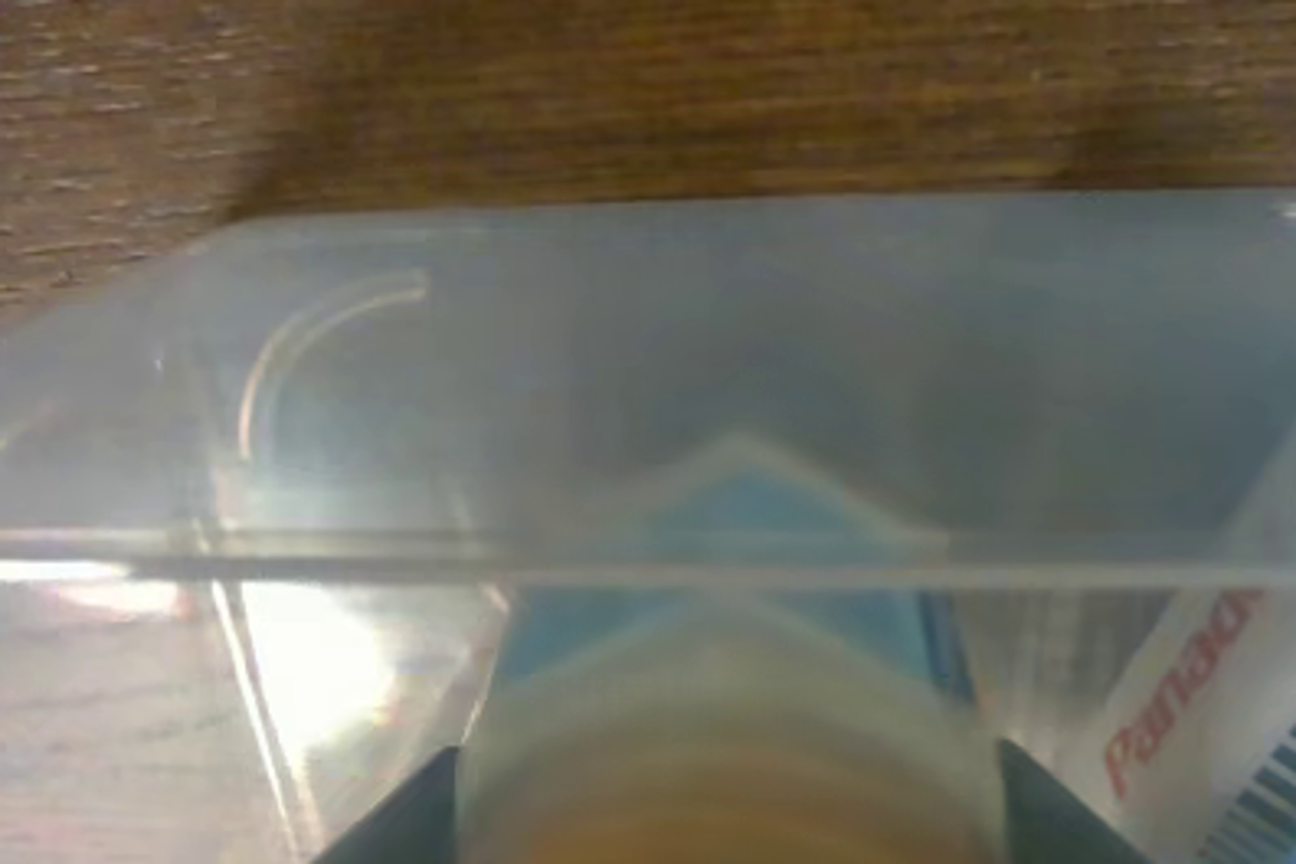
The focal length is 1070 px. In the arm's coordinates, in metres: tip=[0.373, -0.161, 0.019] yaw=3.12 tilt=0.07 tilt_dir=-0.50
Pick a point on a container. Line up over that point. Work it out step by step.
Container: at (109, 587)
Spot straight below the gripper: (751, 621)
Gap right in the picture: about -0.077 m
Gap up in the picture: about -0.001 m
Picture right, in the arm's axes = (cos(yaw), sin(yaw)) = (cos(3.12), sin(3.12)) = (-1.000, 0.022)
Picture up, in the arm's axes = (-sin(yaw), cos(yaw)) = (-0.022, -1.000)
Move = gap right * picture right + gap up * picture up = -0.077 * (-1.000, 0.022) + (-0.001) * (-0.022, -1.000) = (0.077, -0.001) m
Target = tip + move = (0.373, -0.161) + (0.077, -0.001) = (0.450, -0.162) m
Length of the move = sqrt(0.077^2 + (-0.001)^2) = 0.077 m
Lined up before the move (within 0.02 m)? 0.077 >= 0.02, so no
